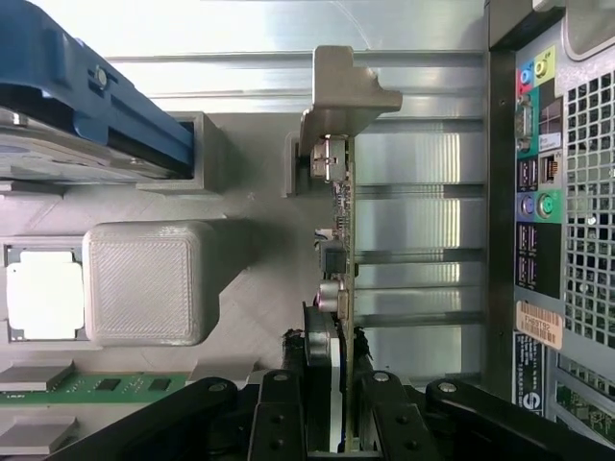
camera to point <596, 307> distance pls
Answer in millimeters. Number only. 158
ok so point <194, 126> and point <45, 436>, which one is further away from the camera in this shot point <45, 436>
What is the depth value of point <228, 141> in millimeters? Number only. 221
